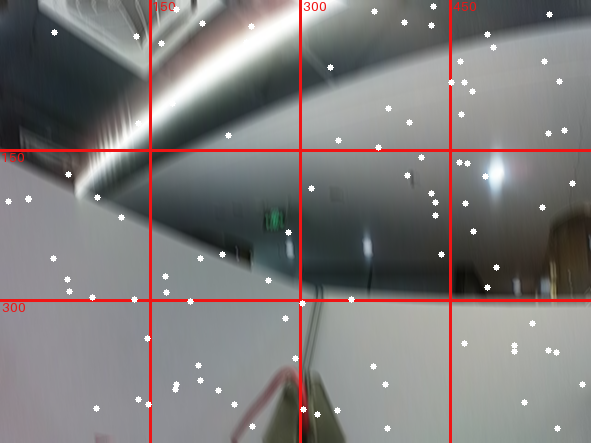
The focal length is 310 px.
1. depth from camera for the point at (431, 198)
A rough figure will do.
2.2 m
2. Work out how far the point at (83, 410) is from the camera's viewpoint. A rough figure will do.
0.5 m
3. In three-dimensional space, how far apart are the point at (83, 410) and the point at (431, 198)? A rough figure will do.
2.4 m
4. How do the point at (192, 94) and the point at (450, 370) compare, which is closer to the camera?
the point at (450, 370)
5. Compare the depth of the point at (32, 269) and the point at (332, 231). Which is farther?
the point at (332, 231)
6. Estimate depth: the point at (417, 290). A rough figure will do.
3.6 m
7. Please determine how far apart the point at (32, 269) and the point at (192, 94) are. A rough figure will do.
1.5 m
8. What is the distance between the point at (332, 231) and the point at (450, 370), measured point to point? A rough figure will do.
2.4 m
